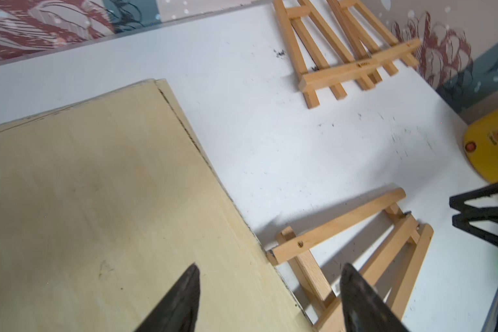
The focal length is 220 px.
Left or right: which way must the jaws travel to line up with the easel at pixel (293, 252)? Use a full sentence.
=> The lateral correction needed for the easel at pixel (293, 252) is to the right.
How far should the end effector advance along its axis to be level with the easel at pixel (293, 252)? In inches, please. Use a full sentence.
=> The forward distance from the fingertips along the gripper's axis to the easel at pixel (293, 252) is 4.9 in.
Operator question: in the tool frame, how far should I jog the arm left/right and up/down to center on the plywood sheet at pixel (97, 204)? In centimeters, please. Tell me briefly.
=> You'd move 19.9 cm to the left and 7.9 cm down.
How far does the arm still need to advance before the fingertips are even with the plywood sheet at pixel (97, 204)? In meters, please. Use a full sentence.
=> The forward offset of the plywood sheet at pixel (97, 204) from the gripper's fingertips along the gripper's pointing direction is 0.137 m.
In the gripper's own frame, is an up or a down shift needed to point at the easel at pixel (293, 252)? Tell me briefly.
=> Go down.
